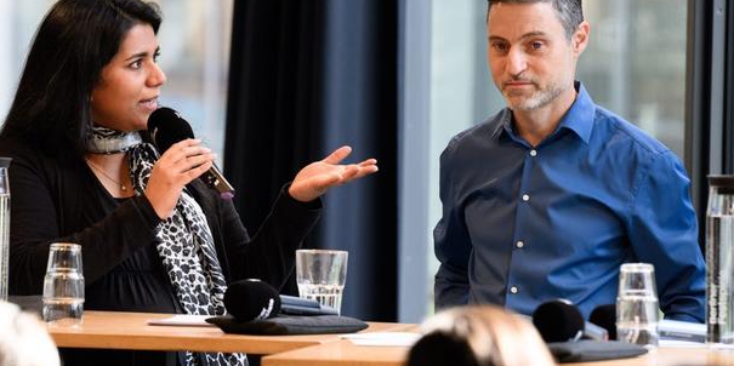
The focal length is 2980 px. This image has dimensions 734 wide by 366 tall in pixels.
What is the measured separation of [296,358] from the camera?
4.75 meters

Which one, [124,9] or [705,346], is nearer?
[705,346]

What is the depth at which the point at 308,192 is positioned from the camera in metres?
6.51

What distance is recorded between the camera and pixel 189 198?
22.7ft

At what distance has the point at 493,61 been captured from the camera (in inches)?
242

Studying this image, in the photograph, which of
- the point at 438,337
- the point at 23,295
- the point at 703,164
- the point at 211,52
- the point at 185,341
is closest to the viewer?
the point at 438,337

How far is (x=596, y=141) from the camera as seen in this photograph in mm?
6210

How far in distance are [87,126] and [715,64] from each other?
1.86 metres

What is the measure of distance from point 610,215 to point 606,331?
883 millimetres

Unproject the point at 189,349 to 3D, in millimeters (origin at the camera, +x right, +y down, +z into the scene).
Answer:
(-318, 299, 5339)

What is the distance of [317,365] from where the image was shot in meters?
4.74

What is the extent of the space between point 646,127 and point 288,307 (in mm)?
2561

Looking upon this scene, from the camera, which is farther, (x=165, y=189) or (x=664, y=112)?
(x=664, y=112)

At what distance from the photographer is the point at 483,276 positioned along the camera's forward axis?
631 cm

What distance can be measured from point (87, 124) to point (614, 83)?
1.93m

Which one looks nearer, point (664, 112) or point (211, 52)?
point (664, 112)

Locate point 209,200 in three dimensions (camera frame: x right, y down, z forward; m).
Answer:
(-0.38, 0.04, 7.13)

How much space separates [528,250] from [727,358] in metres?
1.32

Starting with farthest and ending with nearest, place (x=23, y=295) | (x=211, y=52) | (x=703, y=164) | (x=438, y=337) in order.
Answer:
1. (x=211, y=52)
2. (x=703, y=164)
3. (x=23, y=295)
4. (x=438, y=337)

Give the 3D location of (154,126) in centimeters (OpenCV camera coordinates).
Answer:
(-48, -13, 667)

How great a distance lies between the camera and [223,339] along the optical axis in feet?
17.3

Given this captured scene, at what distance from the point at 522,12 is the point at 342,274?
65 centimetres

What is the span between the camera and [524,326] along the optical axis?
128 inches
